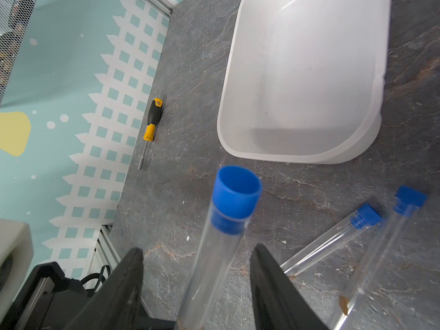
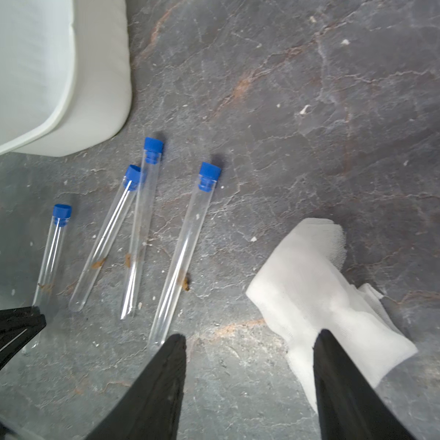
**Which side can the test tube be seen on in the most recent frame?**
left

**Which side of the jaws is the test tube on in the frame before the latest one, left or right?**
right

